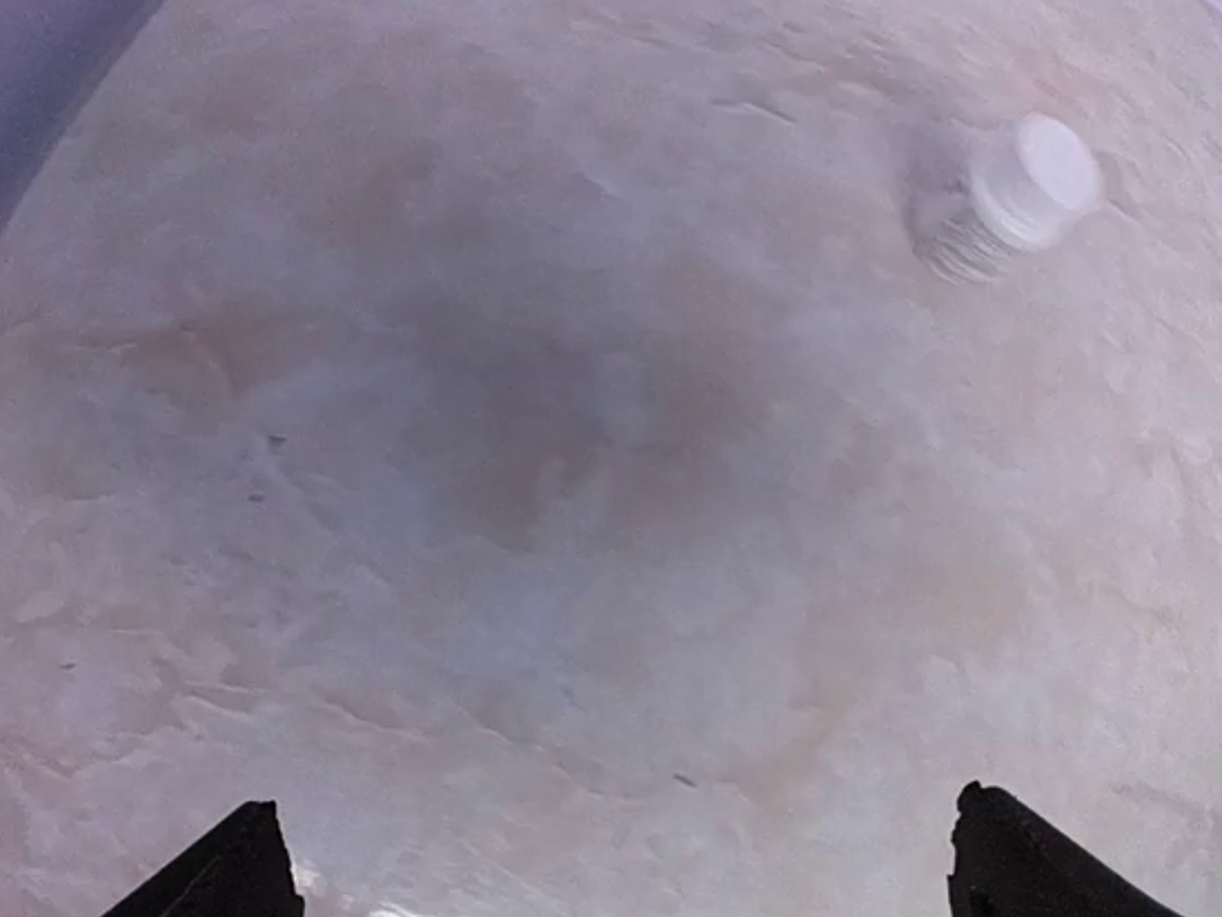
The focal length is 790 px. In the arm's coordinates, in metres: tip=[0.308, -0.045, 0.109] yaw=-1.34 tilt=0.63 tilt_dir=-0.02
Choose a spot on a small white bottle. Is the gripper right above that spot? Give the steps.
Small white bottle: pixel (1033, 181)
Spot straight below the gripper: (550, 718)
Offset right in the image ≈ 0.120 m
Offset up in the image ≈ 0.132 m
Image right, in the arm's axes = (cos(yaw), sin(yaw)) = (cos(-1.34), sin(-1.34)) = (0.229, -0.973)
Image up, in the arm's axes = (-sin(yaw), cos(yaw)) = (0.973, 0.229)
Move = offset right × image right + offset up × image up = 0.120 × (0.229, -0.973) + 0.132 × (0.973, 0.229) = (0.156, -0.087) m
Target = tip + move = (0.308, -0.045) + (0.156, -0.087) = (0.464, -0.132) m
Length of the move = √(0.156² + (-0.087)²) = 0.179 m
Lined up (within 0.02 m)? 0.179 ≥ 0.02, so no
